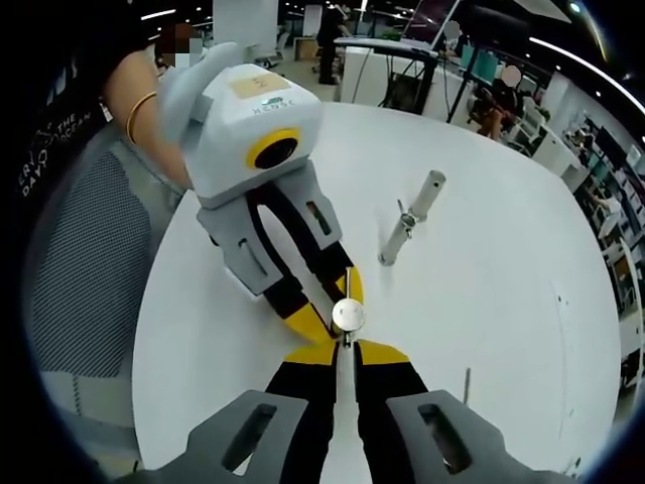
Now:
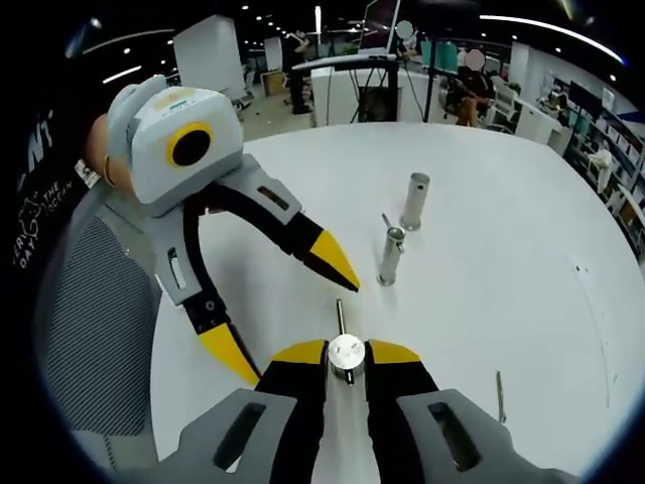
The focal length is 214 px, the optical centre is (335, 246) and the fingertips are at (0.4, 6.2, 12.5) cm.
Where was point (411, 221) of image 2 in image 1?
[419, 213]
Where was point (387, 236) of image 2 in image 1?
[400, 220]
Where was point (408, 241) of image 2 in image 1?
[416, 229]
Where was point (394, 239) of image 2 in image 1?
[406, 225]
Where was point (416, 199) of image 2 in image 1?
[428, 194]
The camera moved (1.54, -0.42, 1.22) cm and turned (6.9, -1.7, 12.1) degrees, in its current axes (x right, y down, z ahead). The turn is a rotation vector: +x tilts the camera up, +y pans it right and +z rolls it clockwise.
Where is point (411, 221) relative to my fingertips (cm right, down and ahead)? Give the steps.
Same point in image 1: (419, 213)
Lens distortion: small
Corrected for the turn = (419, 213) rotated by (-6.9, 1.7, -12.1) degrees = (419, 221)
Disparity in x = 419 - 411 = 8 px, too small to triangulate
Depth: about 22.4 cm
Right of the camera: about 8.4 cm
Down from the camera: about -2.7 cm
From the fingertips = (right, down, depth) - fingertips = (8.4, -2.7, 22.4) - (0.4, 6.2, 12.5) = (8.0, -8.9, 9.9) cm
Between the fingers? no
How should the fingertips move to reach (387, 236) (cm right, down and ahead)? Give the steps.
Same point in image 1: (400, 220)
Lens distortion: too large to triangulate
Depth: about 15.0 cm
Right of the camera = (x - centre x) * depth / focal length = (387 - 335) * 15.0 / 214 = 3.6 cm
Down from the camera = (y - centre y) * depth / focal length = (236 - 246) * 15.0 / 214 = -0.7 cm
From the fingertips = (right, down, depth) - fingertips = (3.6, -0.7, 15.0) - (0.4, 6.2, 12.5) = (3.2, -6.9, 2.5) cm
Between the fingers? no
